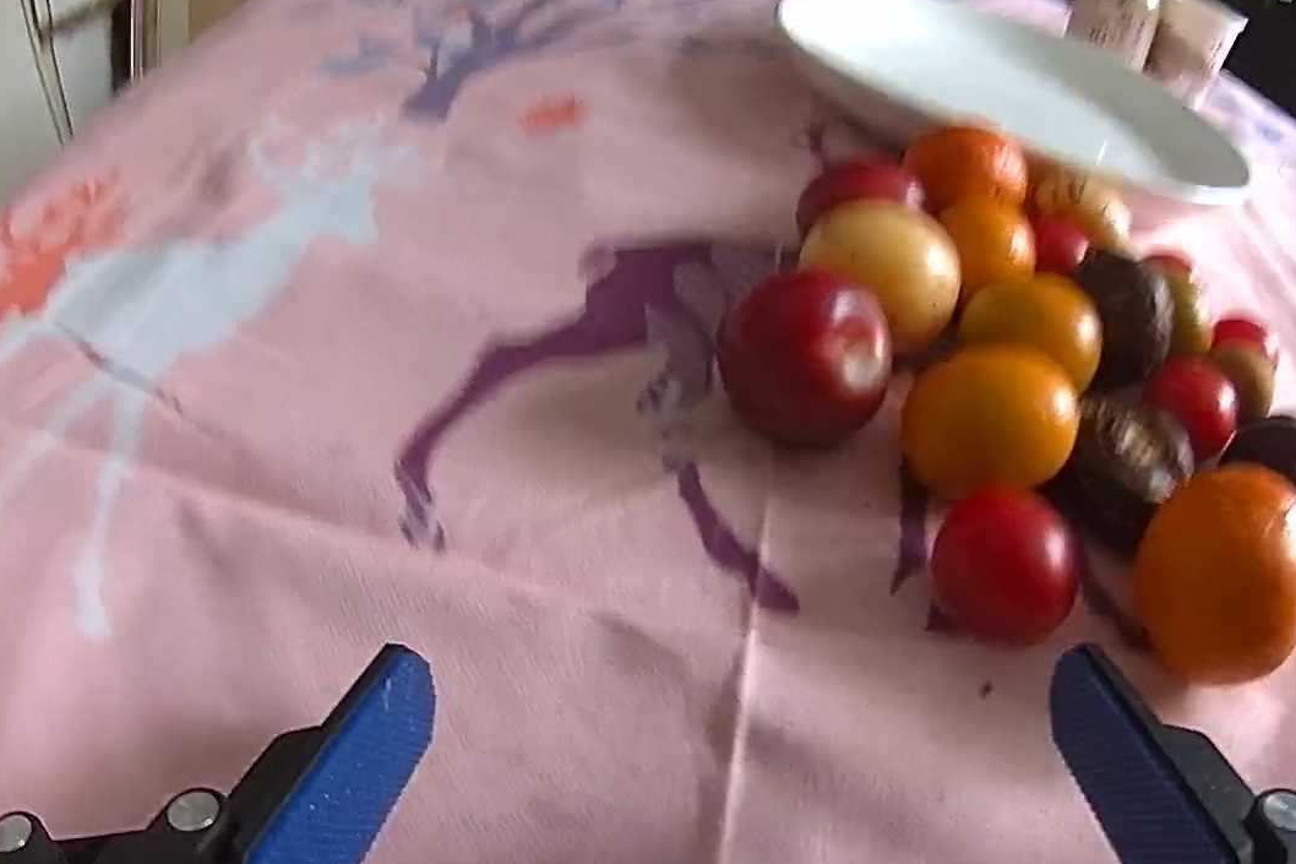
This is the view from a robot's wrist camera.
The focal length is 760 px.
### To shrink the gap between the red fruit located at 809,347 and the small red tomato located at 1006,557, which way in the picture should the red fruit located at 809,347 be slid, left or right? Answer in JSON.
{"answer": "right"}

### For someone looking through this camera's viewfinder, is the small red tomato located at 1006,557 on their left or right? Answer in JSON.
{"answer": "right"}

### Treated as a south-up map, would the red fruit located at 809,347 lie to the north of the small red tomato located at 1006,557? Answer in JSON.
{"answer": "no"}

